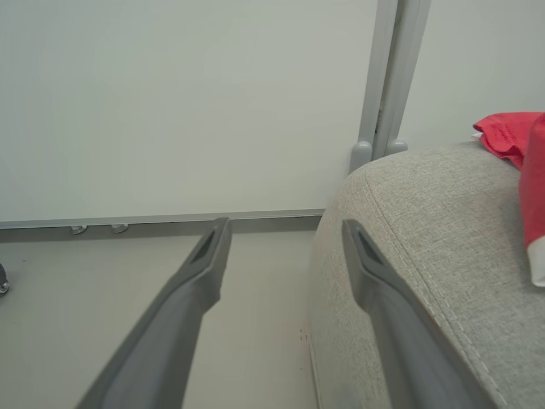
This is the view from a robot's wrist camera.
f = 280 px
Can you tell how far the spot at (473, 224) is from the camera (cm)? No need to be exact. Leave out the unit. 17
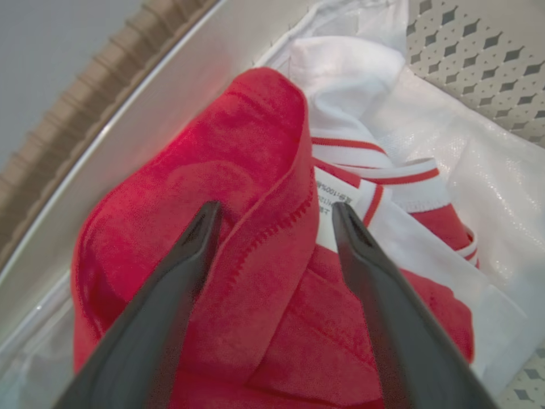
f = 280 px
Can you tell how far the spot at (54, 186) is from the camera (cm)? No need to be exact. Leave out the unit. 10
